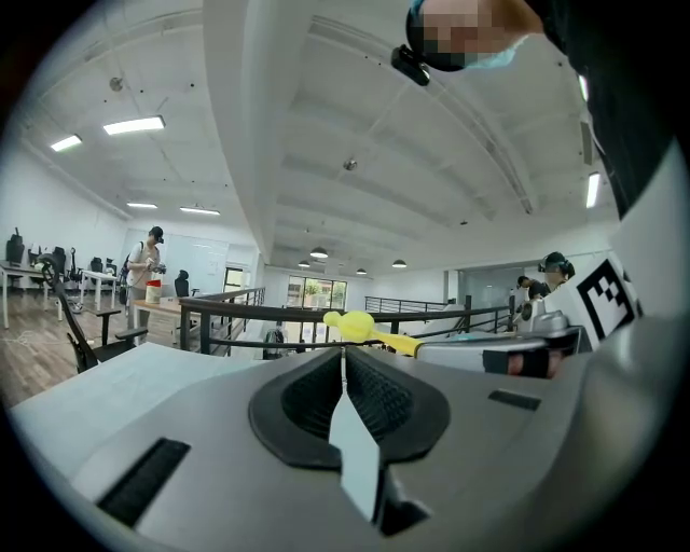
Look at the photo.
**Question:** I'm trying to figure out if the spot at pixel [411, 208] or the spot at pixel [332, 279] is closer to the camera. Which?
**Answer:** the spot at pixel [411, 208]

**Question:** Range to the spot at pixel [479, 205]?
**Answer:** ~11.1 feet

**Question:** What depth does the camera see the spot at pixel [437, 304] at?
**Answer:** ~17.0 feet

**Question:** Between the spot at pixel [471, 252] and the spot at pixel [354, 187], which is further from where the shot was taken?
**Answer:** the spot at pixel [471, 252]

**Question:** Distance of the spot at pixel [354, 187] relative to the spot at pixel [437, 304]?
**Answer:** ~15.4 feet

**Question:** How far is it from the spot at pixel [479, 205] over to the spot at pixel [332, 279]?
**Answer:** ~17.4 feet

